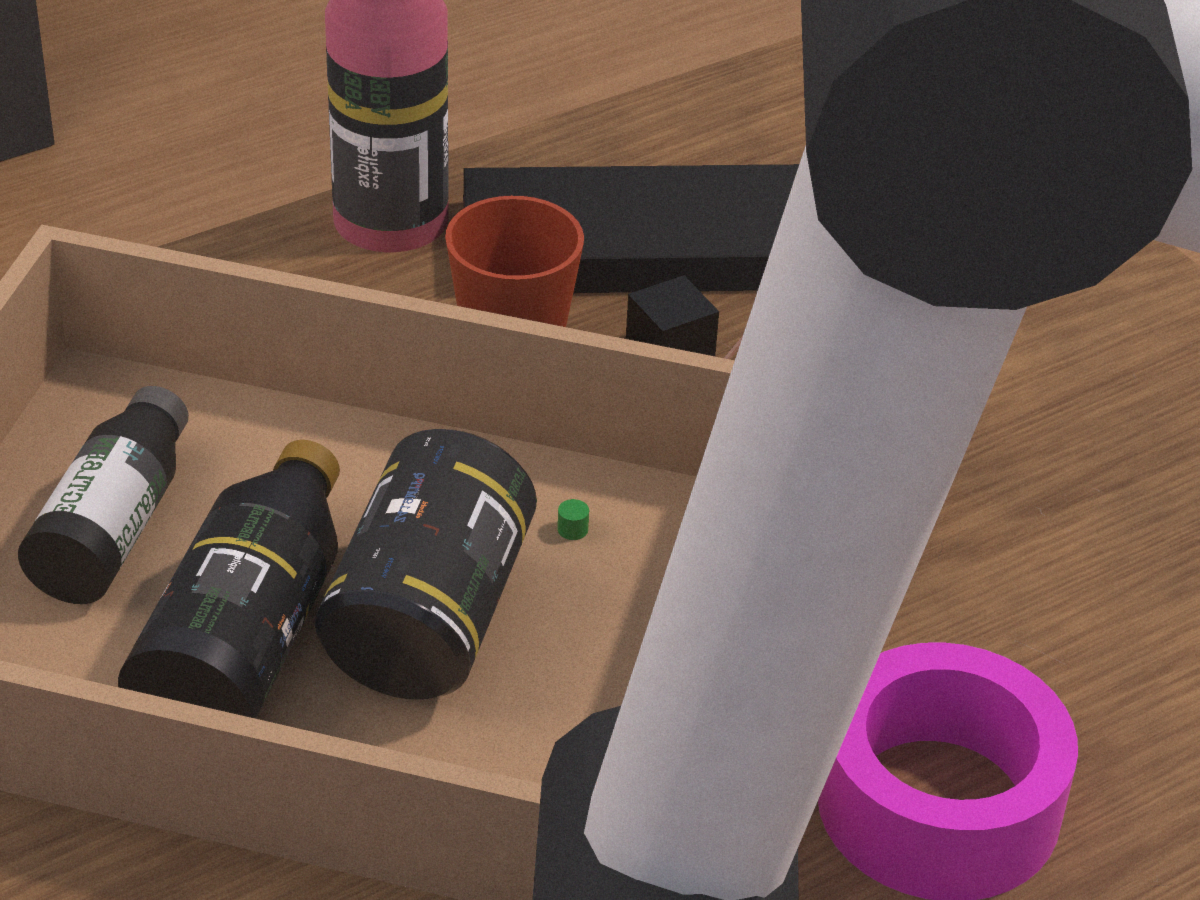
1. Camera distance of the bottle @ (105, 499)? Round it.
1.2 m
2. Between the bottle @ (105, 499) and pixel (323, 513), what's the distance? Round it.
0.1 m
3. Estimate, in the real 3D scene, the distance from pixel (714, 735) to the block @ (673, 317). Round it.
0.6 m
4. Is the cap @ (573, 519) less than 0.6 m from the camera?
No
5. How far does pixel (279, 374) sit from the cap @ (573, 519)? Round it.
0.2 m
